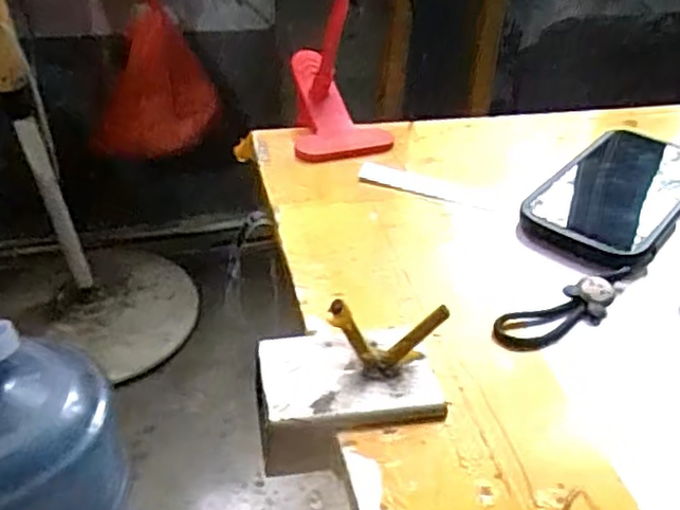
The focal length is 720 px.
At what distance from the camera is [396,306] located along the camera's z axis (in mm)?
386

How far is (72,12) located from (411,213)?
1.08 metres

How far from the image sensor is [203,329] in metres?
1.37

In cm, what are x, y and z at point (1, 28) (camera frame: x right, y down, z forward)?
(-50.6, -34.0, 109.9)

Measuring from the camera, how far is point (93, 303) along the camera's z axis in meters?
1.38

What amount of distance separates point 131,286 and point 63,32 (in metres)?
0.49

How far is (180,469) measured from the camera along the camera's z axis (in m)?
1.17

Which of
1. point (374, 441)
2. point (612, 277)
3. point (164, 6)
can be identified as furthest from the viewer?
point (164, 6)

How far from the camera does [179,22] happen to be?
1.40 m

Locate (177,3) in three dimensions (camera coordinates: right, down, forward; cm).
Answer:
(-31.0, -47.8, 138.6)

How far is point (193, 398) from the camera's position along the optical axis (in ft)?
4.24

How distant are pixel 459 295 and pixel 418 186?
0.388 feet

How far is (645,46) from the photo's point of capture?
1557 mm

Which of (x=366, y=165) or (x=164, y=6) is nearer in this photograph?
(x=366, y=165)

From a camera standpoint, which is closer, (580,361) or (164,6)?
(580,361)

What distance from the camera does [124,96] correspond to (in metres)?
1.47

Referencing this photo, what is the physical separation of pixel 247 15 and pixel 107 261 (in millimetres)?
570

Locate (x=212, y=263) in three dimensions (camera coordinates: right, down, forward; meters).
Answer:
(-0.269, 0.019, 1.532)

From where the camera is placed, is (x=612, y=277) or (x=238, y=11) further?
(x=238, y=11)

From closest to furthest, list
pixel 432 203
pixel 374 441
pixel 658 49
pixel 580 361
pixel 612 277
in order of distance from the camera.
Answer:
pixel 374 441 < pixel 580 361 < pixel 612 277 < pixel 432 203 < pixel 658 49

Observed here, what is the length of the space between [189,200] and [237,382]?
0.45 meters

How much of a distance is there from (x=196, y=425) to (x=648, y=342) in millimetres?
985

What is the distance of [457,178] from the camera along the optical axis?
1.640ft
